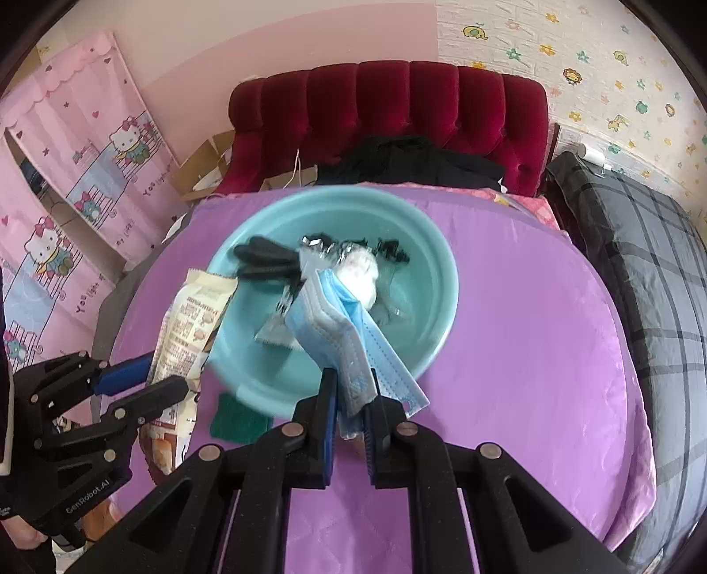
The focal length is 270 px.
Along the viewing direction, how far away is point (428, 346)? 21.1 centimeters
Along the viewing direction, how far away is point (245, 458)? 7.1 centimeters
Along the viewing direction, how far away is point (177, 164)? 119.1 centimeters
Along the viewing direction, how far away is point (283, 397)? 21.7 centimeters
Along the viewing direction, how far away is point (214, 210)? 47.8 centimeters
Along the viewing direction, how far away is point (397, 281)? 33.2 centimeters
